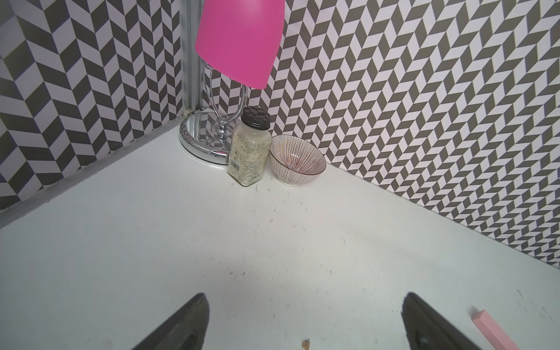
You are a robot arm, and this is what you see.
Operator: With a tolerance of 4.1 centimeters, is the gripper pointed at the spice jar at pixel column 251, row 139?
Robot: No.
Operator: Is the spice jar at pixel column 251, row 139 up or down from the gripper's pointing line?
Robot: Up.
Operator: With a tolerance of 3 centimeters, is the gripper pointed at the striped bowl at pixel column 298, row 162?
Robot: No.
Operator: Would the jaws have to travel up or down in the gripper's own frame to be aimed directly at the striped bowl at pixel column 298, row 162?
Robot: Down.
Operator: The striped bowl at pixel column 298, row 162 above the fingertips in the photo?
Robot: Yes.
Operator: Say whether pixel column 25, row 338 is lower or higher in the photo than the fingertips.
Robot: Lower.
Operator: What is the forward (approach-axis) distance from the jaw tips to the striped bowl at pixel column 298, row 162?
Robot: 33.6 centimeters.
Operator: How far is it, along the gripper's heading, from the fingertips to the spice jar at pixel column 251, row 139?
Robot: 23.0 centimeters.
